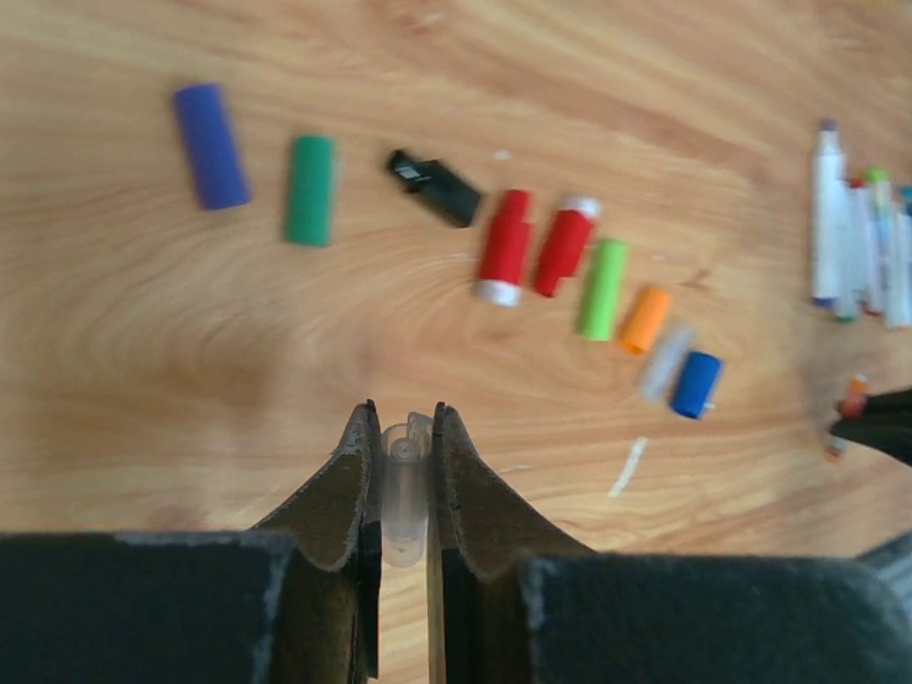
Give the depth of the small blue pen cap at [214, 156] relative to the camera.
About 15.5 cm
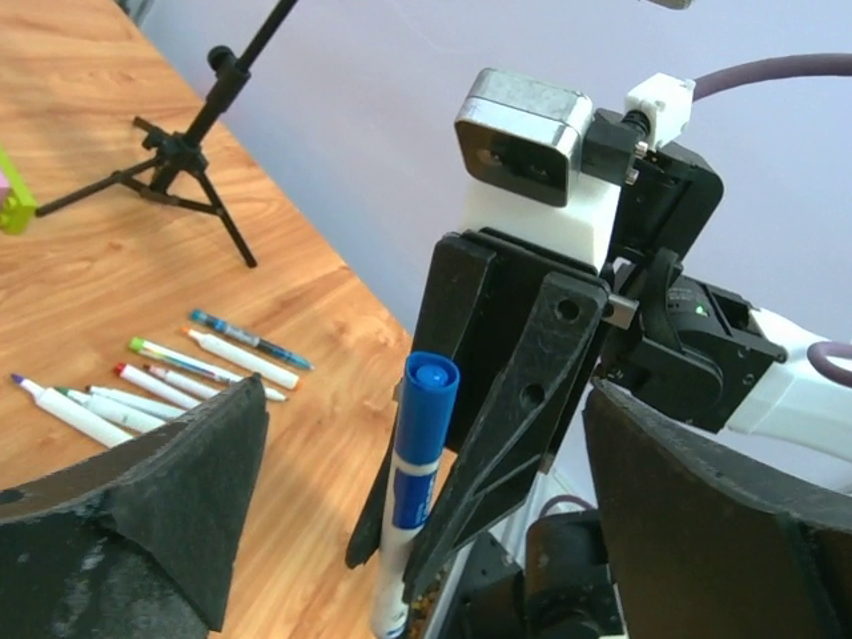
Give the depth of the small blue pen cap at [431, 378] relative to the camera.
About 15.7 cm
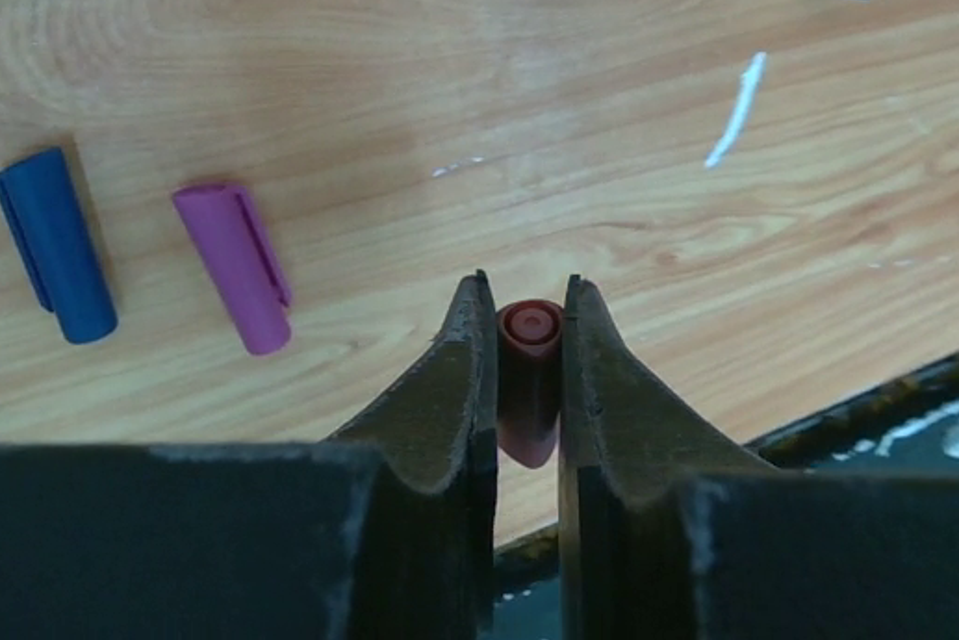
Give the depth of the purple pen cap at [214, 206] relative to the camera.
About 16.9 cm
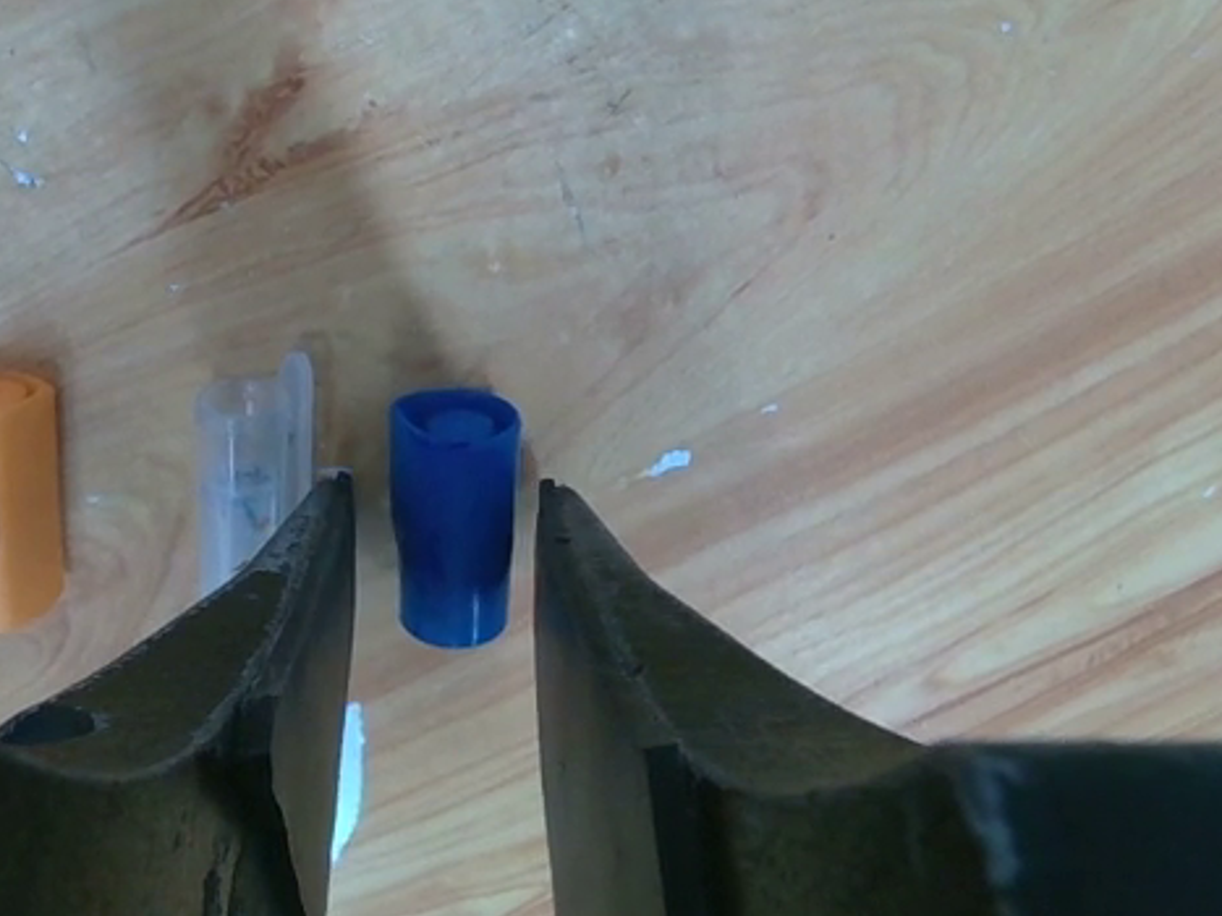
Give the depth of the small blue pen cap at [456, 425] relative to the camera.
About 14.0 cm
